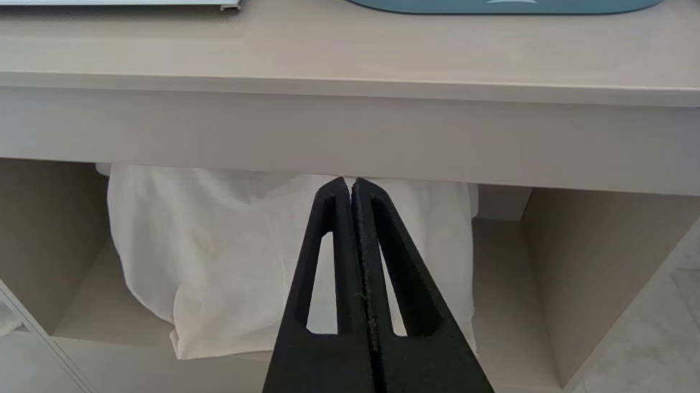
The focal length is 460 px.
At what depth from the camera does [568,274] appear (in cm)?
74.1

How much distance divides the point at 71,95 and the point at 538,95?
0.389 meters

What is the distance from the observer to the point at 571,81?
369 mm

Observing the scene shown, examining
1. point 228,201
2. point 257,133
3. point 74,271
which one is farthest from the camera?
point 74,271

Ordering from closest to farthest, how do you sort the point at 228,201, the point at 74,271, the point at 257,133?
the point at 257,133 < the point at 228,201 < the point at 74,271

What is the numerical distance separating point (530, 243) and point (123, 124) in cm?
74.3

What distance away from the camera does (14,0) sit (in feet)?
1.424

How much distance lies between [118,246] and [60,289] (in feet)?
0.620

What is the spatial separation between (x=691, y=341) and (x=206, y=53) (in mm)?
1372

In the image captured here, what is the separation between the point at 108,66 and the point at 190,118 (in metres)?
0.080

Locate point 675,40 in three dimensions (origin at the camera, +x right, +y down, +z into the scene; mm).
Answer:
(273, -131, 421)

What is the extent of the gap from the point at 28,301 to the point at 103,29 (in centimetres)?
49.8

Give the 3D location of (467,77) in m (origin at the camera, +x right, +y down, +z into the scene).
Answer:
(0.089, -0.092, 0.372)

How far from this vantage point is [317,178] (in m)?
0.571

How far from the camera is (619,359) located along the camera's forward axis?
1178mm

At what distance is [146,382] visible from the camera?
83.0cm

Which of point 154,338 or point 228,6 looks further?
point 154,338

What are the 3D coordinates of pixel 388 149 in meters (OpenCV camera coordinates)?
(0.032, -0.041, 0.418)

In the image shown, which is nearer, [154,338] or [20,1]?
[20,1]

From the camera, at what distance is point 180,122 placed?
40.8cm

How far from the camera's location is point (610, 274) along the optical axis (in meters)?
0.632

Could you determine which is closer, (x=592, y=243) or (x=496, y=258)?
(x=592, y=243)

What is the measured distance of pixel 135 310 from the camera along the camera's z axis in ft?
2.552
